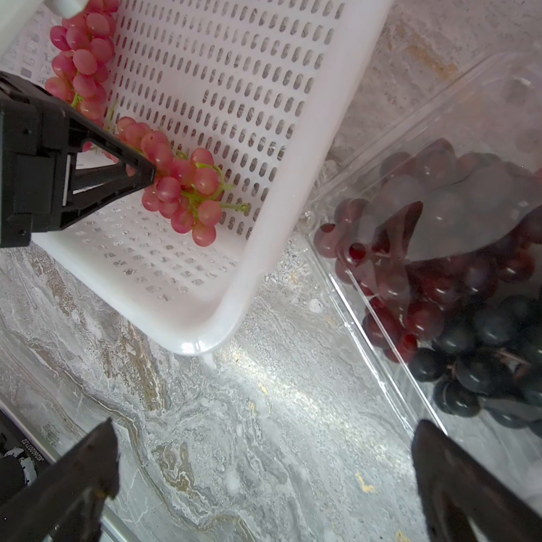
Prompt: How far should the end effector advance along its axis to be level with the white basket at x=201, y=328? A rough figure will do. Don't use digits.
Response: Six centimetres.

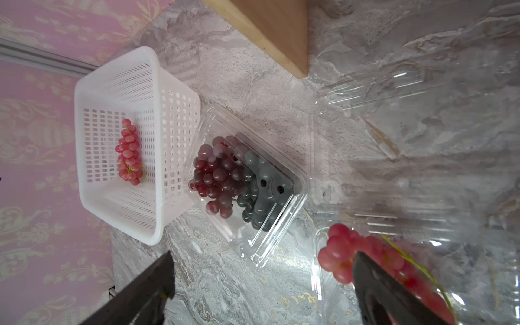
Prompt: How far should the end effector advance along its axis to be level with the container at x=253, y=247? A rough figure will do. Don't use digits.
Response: Fourteen centimetres.

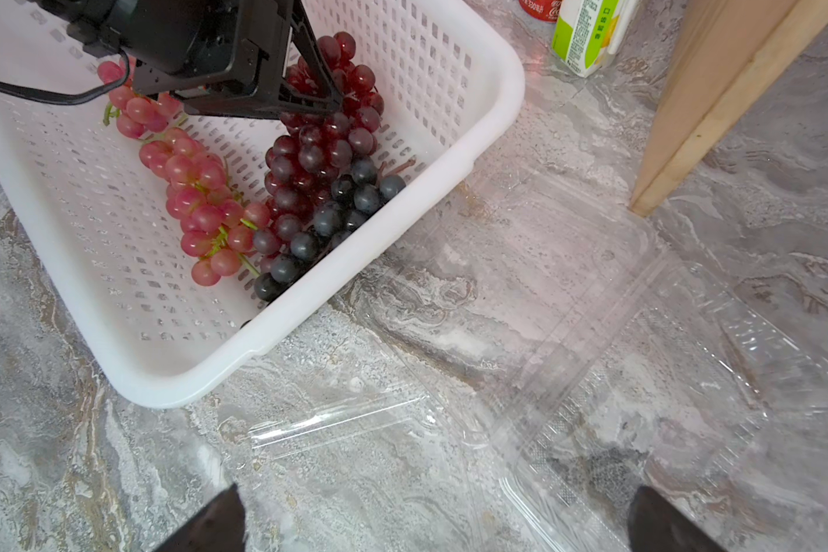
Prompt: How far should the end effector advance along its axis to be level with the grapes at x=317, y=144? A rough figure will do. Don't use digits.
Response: Twenty-three centimetres.

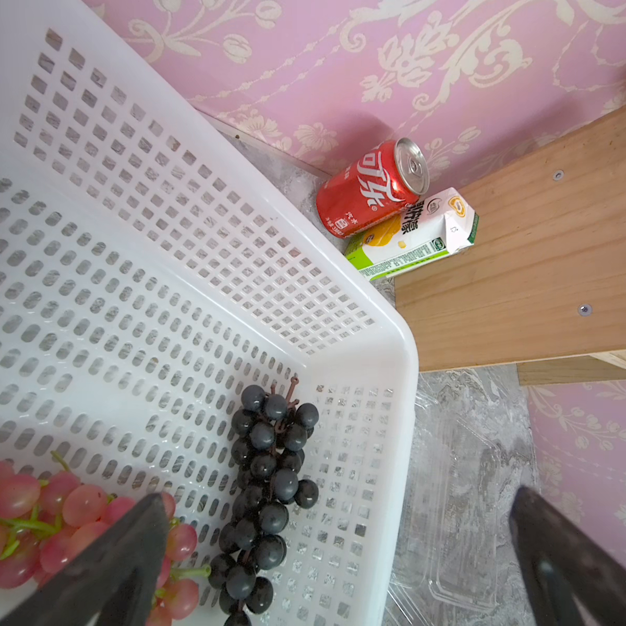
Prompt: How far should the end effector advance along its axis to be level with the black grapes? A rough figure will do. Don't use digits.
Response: Eleven centimetres.

